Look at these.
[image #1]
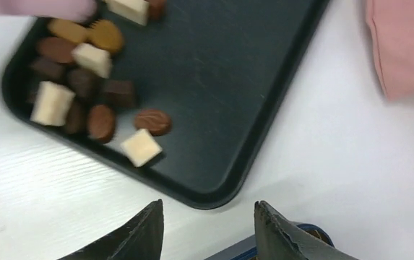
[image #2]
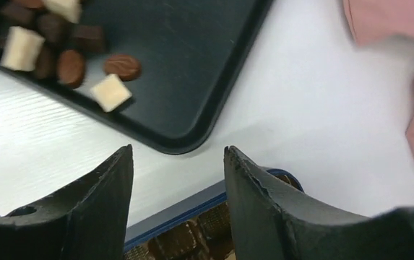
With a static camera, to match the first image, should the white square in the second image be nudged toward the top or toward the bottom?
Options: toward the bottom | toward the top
toward the bottom
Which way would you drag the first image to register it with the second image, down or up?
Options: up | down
up
